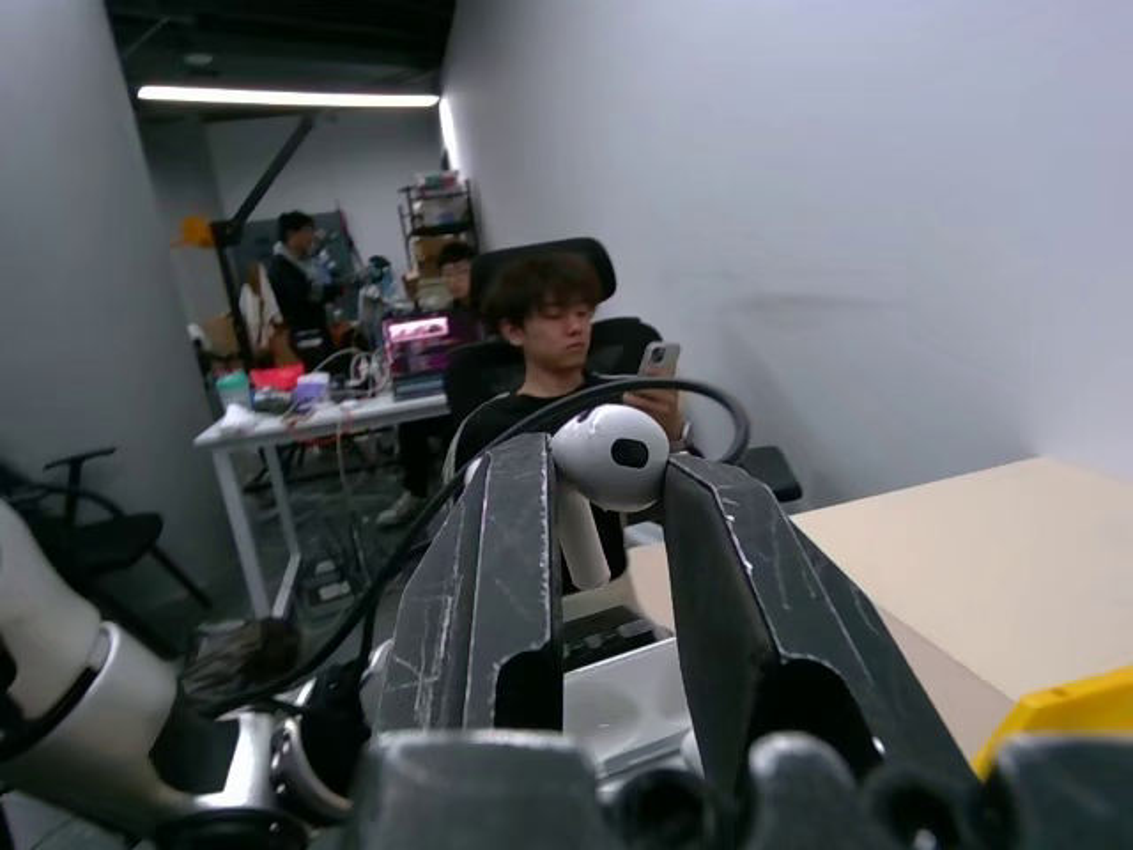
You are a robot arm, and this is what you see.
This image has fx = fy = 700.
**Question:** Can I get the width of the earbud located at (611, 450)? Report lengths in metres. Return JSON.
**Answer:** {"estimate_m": 0.016}

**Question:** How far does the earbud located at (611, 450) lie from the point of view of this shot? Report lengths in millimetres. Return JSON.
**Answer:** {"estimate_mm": 98}

